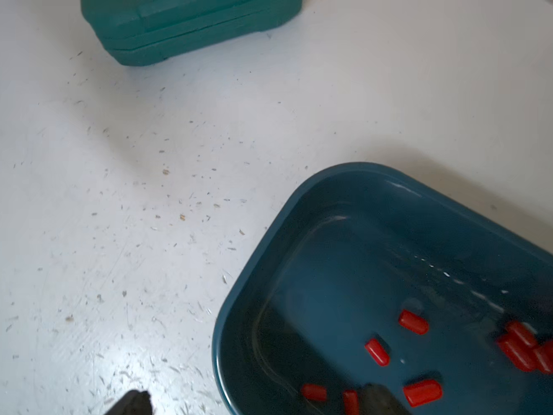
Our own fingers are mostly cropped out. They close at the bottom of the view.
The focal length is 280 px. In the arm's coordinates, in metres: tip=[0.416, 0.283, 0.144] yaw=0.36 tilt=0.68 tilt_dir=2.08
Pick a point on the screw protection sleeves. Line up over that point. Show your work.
Screw protection sleeves: pixel (350, 405)
Spot straight below the gripper: (266, 354)
Gap right in the image ≈ 0.060 m
Gap up in the image ≈ -0.030 m
Image right, in the arm's axes = (cos(yaw), sin(yaw)) = (cos(0.36), sin(0.36)) = (0.936, 0.352)
Image up, in the arm's axes = (-sin(yaw), cos(yaw)) = (-0.352, 0.936)
Move = gap right × image right + gap up × image up = 0.060 × (0.936, 0.352) + (-0.030) × (-0.352, 0.936) = (0.067, -0.007) m
Goal = tip + move = (0.416, 0.283) + (0.067, -0.007) = (0.483, 0.276) m
Length of the move = √(0.067² + (-0.007)²) = 0.067 m
Lined up before the move (within 0.02 m)? 0.067 ≥ 0.02, so no
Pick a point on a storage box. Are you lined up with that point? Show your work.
Storage box: pixel (341, 269)
Spot straight below the gripper: (266, 354)
Gap right in the image ≈ 0.060 m
Gap up in the image ≈ 0.062 m
Image right, in the arm's axes = (cos(yaw), sin(yaw)) = (cos(0.36), sin(0.36)) = (0.936, 0.352)
Image up, in the arm's axes = (-sin(yaw), cos(yaw)) = (-0.352, 0.936)
Move = gap right × image right + gap up × image up = 0.060 × (0.936, 0.352) + 0.062 × (-0.352, 0.936) = (0.034, 0.079) m
Goal = tip + move = (0.416, 0.283) + (0.034, 0.079) = (0.450, 0.362) m
Length of the move = √(0.034² + 0.079²) = 0.086 m
Lined up (within 0.02 m)? 0.086 ≥ 0.02, so no
